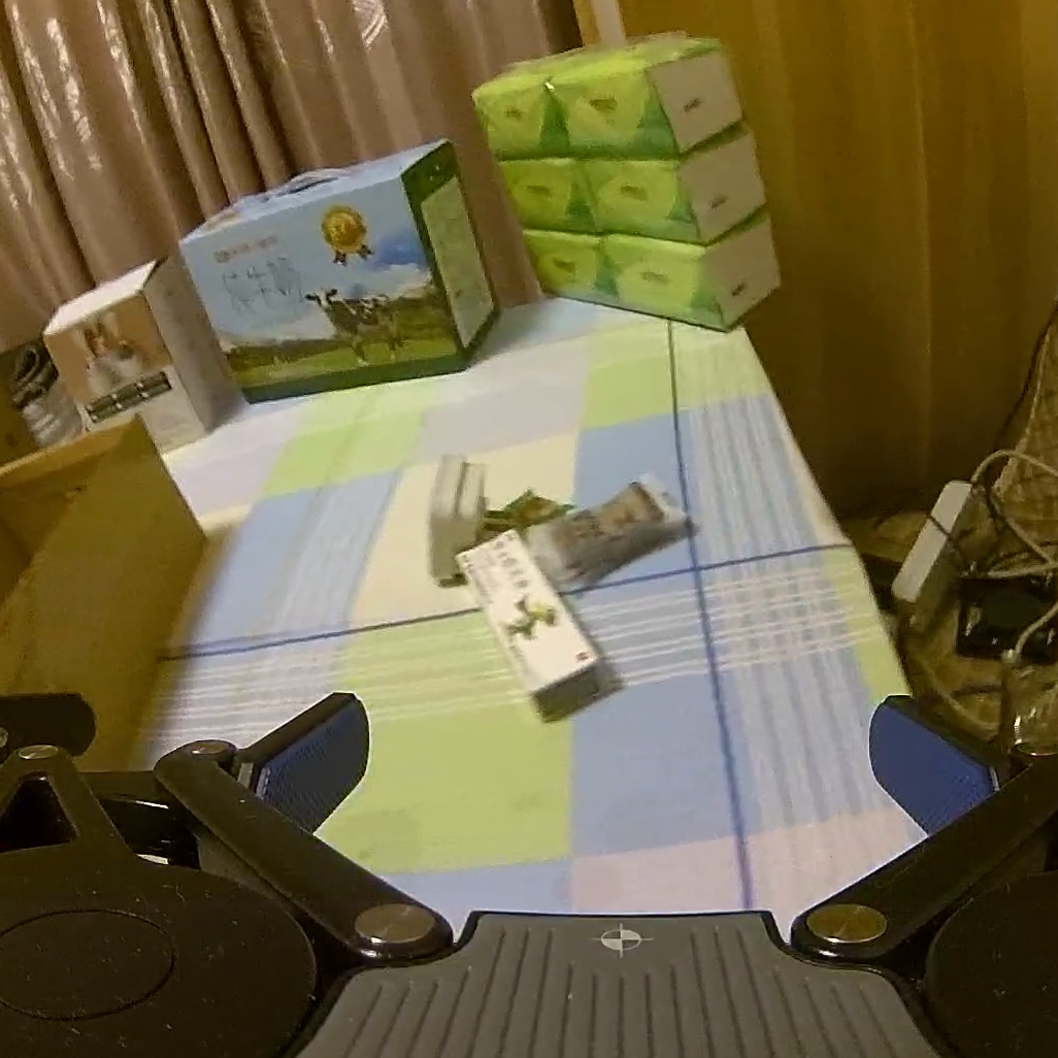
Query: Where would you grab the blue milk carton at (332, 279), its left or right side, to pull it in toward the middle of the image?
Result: Right.
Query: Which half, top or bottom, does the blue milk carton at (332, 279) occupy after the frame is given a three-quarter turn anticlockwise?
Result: Top.
